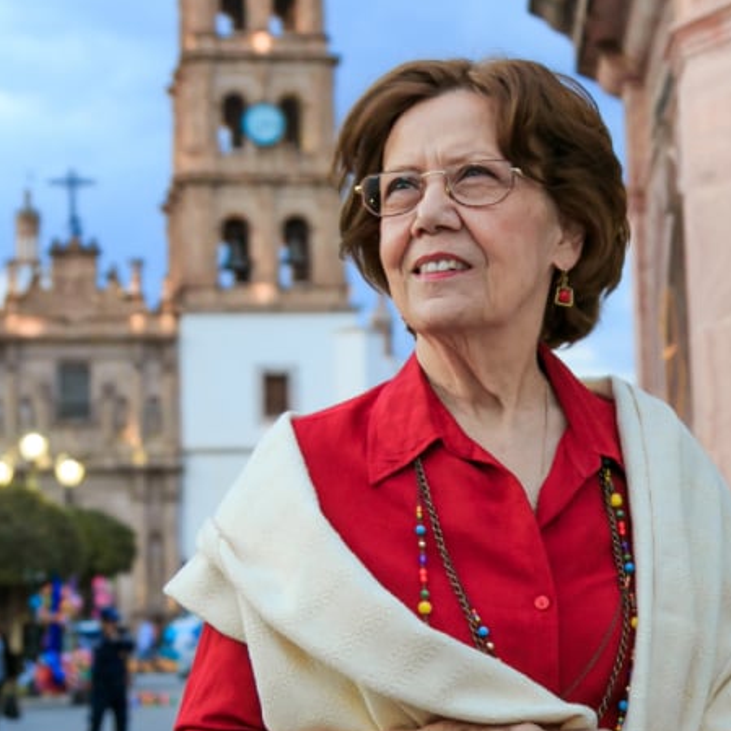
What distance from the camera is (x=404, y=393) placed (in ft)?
7.18

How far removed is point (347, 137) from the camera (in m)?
2.24

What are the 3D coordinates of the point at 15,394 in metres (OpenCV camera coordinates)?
(-10.59, 0.89, 55.69)

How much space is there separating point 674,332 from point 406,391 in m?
4.51

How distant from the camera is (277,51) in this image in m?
55.6

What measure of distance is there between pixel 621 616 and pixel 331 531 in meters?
0.33

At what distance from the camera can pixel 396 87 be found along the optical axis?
2.19m

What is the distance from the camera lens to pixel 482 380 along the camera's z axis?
7.21ft

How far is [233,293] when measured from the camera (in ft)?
183

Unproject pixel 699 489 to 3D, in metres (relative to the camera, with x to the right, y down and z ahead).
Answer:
(0.38, 0.14, 2.17)

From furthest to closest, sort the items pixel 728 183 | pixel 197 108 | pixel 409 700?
1. pixel 197 108
2. pixel 728 183
3. pixel 409 700

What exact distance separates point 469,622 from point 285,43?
54918 mm

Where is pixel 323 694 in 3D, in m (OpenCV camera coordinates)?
(-0.05, 0.35, 2.00)

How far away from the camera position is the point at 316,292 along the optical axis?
182 feet

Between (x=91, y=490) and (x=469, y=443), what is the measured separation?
54386mm

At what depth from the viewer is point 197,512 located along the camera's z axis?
56170mm

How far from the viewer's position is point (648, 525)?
6.85ft

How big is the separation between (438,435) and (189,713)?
16.6 inches

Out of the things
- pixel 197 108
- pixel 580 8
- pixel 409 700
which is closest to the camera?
pixel 409 700

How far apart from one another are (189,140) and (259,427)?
8.98 meters

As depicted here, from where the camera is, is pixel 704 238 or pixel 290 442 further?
pixel 704 238

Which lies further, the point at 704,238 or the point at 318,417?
the point at 704,238

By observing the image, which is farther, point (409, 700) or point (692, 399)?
point (692, 399)
